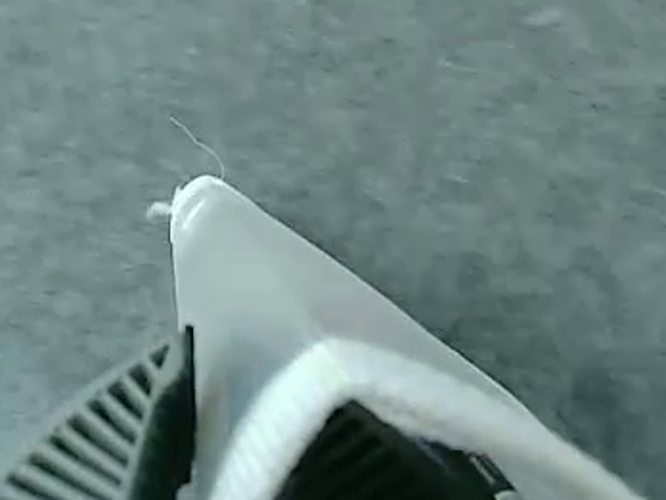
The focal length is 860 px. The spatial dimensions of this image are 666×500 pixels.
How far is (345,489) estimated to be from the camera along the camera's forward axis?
100 mm

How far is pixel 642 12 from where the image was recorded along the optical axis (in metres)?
0.437

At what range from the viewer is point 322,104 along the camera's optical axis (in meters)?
0.397

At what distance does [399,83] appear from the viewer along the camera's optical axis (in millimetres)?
405

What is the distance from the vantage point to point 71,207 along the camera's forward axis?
0.363 meters

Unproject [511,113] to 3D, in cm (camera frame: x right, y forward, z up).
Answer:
(8.2, 40.0, 6.2)

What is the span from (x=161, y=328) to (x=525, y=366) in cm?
14.3

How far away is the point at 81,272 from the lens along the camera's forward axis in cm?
34.9

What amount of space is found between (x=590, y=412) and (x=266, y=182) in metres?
0.160

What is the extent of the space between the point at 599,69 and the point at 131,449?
1.197 feet

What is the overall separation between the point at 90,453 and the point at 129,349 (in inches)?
9.44

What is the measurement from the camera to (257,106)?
0.394m

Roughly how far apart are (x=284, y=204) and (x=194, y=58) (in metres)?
0.092

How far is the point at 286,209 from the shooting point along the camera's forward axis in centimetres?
36.8

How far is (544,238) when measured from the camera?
14.52 inches

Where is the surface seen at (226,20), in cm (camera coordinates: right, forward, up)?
(-5.2, 41.9, 11.3)

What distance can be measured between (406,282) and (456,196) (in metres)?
0.048

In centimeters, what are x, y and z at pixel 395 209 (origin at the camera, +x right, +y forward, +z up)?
(2.7, 37.1, 1.7)
